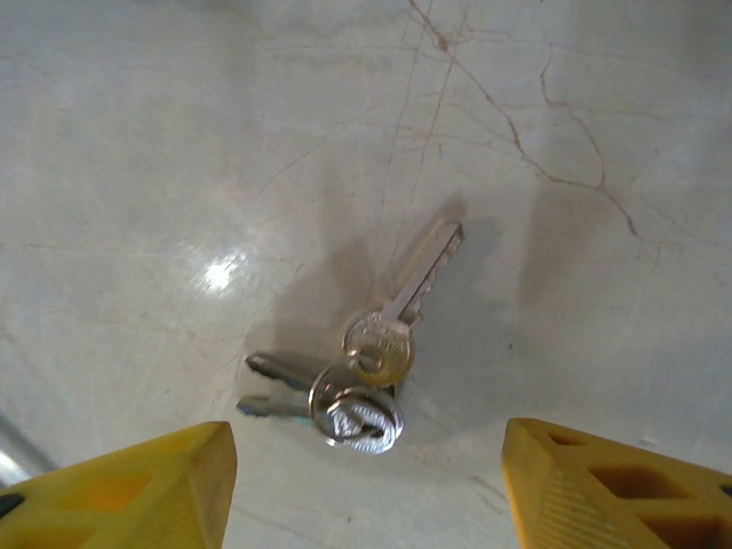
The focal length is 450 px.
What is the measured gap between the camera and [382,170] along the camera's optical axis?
0.09m

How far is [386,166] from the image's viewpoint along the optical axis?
91 millimetres

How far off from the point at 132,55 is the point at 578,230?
0.10 m

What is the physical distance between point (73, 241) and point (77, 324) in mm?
22

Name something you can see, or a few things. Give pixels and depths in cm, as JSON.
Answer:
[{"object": "silvery key", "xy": [403, 300], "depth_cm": 9.6}]

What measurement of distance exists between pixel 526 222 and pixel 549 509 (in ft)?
0.17

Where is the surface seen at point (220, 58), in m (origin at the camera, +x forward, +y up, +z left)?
(0.091, 0.044, 0.029)

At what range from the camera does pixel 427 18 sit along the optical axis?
0.08 m

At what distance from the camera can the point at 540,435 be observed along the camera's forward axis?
0.265 feet

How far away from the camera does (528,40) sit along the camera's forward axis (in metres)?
0.08

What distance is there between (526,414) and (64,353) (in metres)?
0.12

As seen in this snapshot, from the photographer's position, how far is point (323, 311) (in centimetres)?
10.2

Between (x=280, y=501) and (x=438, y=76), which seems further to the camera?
(x=280, y=501)

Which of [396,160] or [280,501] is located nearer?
[396,160]

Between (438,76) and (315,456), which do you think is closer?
(438,76)

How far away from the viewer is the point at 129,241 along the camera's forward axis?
0.347 feet

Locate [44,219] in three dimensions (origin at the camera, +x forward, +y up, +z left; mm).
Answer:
(108, 14, 77)

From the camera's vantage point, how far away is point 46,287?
113 mm
